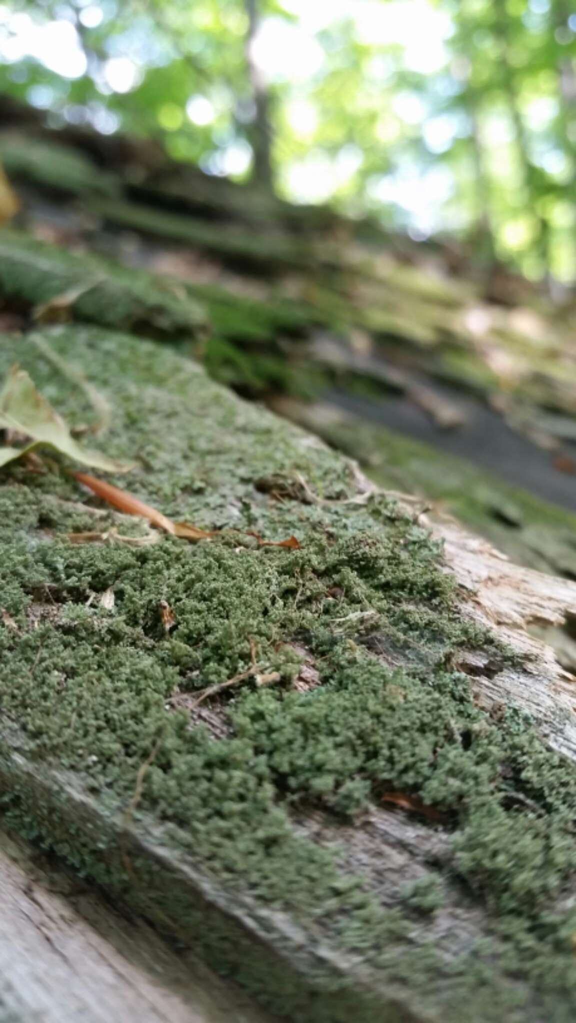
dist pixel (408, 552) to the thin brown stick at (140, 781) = 6.5 cm.
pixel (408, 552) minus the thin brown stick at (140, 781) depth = 3.9 cm.
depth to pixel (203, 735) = 13.3 cm.
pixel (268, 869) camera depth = 12.2 cm.
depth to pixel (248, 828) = 12.5 cm.
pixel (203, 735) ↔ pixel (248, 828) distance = 1.5 cm.
